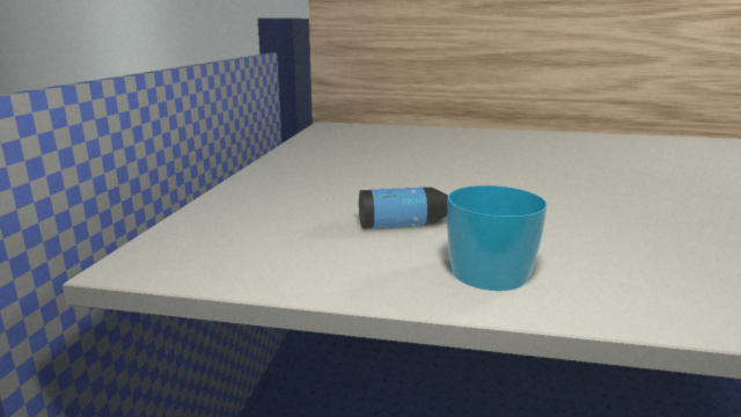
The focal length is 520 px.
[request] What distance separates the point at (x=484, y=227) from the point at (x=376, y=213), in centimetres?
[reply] 21.8 cm.
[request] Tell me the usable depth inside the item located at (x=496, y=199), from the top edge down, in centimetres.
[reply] 8.9 cm.
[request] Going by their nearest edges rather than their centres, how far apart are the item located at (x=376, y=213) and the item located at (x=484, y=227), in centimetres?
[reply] 9.5 cm.
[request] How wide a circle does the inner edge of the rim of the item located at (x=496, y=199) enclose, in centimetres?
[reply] 11.2 cm.
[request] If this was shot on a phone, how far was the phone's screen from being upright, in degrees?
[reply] 20 deg.
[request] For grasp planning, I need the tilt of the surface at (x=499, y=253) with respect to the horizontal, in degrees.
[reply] 85 deg.
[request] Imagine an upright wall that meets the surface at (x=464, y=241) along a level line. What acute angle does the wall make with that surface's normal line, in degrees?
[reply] 85 deg.
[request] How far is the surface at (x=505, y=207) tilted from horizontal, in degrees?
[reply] 87 deg.
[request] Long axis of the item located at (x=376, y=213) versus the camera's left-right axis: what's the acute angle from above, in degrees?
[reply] 10 deg.
